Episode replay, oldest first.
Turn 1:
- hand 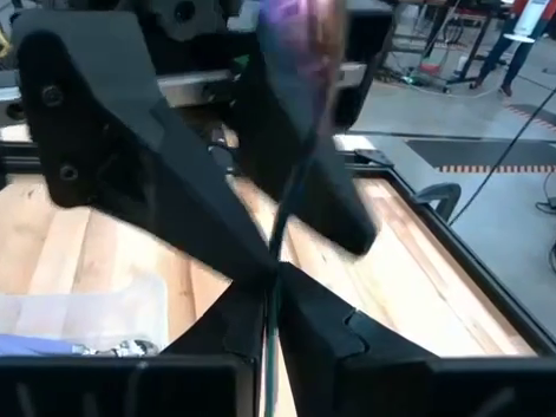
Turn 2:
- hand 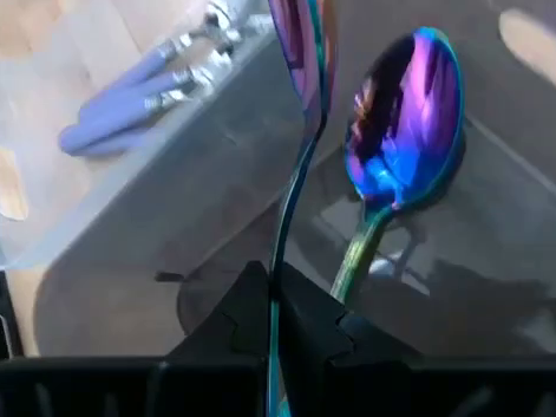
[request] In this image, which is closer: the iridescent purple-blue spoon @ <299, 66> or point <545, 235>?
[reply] The iridescent purple-blue spoon @ <299, 66>.
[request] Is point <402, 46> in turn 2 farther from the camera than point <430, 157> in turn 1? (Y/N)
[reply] N.
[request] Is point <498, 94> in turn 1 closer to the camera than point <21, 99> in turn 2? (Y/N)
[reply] N.
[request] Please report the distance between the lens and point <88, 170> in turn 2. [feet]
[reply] ~0.9 ft.
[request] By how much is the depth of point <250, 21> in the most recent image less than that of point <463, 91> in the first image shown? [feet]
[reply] 14.5 ft.
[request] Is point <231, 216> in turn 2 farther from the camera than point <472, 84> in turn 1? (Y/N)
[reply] N.
